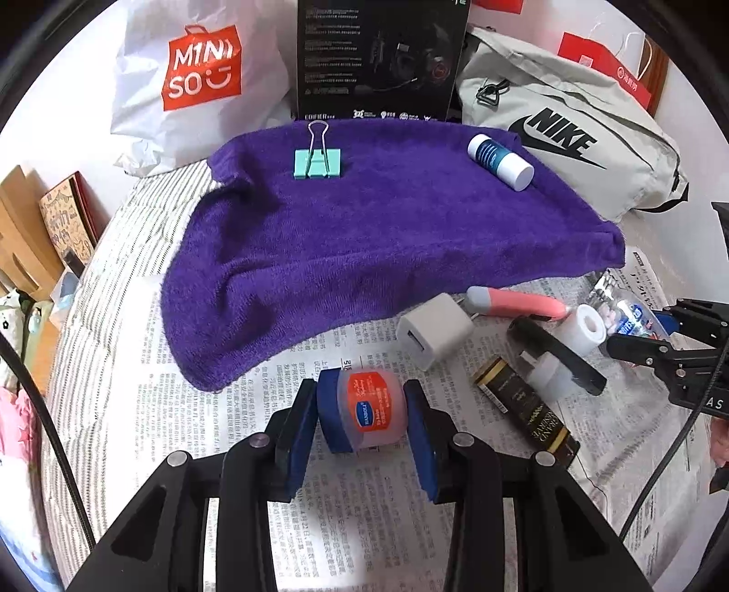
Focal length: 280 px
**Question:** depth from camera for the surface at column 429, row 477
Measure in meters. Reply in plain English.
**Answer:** Looking through the camera, the surface at column 429, row 477 is about 0.067 meters away.

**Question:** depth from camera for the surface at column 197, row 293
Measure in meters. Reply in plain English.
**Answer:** Looking through the camera, the surface at column 197, row 293 is about 0.111 meters away.

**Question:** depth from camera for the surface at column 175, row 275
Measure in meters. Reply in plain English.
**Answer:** Looking through the camera, the surface at column 175, row 275 is about 0.113 meters away.

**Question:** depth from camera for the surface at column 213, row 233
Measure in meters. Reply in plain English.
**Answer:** Looking through the camera, the surface at column 213, row 233 is about 0.136 meters away.

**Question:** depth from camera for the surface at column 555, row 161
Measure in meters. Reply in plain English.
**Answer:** Looking through the camera, the surface at column 555, row 161 is about 0.265 meters away.

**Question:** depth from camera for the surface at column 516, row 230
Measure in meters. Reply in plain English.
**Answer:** Looking through the camera, the surface at column 516, row 230 is about 0.207 meters away.

